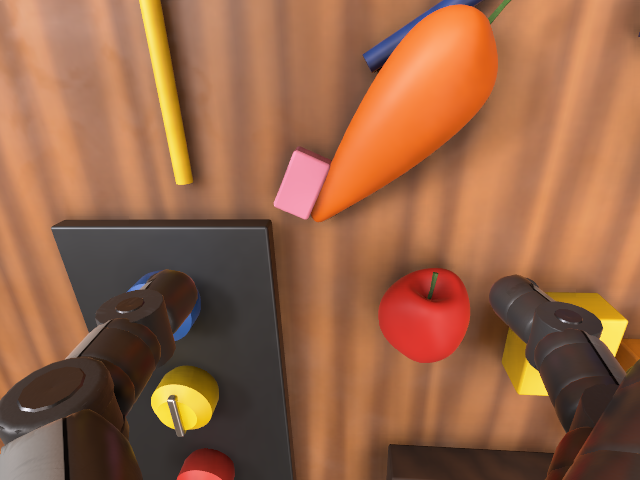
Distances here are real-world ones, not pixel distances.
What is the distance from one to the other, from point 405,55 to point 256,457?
1.026ft

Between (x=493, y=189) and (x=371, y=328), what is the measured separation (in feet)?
0.397

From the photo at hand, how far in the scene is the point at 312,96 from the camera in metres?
0.199

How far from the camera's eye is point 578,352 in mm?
90

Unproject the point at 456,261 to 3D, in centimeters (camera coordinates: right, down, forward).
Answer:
(8.6, 1.4, 23.2)

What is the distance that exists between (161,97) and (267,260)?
0.353ft

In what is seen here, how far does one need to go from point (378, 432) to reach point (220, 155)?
24.8cm

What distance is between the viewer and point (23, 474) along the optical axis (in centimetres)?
6.4

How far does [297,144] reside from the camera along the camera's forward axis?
0.689 ft

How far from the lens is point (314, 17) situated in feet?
0.601

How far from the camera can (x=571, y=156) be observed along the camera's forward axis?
0.200 m

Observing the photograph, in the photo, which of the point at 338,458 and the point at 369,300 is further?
the point at 338,458

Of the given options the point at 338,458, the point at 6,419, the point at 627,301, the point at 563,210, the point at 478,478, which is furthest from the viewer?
the point at 338,458

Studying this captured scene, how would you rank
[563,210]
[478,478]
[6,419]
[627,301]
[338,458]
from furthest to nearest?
[338,458], [478,478], [627,301], [563,210], [6,419]

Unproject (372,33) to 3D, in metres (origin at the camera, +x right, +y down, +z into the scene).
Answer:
(0.026, -0.103, 0.184)

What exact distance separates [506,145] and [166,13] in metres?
0.192

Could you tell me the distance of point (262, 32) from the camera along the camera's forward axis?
0.188 m

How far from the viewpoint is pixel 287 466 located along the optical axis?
1.009 ft

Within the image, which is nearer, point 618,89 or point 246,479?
point 618,89

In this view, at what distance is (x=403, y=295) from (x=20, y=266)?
267 mm

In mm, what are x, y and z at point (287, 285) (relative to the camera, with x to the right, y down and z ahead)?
(-22, 31, 250)

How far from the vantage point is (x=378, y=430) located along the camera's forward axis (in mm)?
300

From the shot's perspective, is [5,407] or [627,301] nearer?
[5,407]
